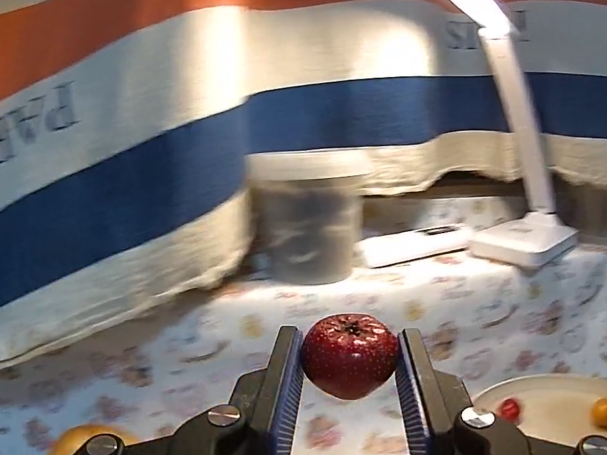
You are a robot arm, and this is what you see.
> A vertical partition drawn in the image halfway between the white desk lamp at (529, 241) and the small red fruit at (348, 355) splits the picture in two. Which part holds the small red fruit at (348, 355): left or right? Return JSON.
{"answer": "left"}
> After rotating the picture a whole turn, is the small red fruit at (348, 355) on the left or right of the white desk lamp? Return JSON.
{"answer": "left"}
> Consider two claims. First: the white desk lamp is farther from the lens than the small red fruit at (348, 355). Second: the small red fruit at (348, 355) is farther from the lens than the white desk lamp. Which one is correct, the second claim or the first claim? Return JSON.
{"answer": "the first claim"}
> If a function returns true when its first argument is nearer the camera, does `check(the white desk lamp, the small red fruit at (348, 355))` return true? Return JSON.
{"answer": "no"}
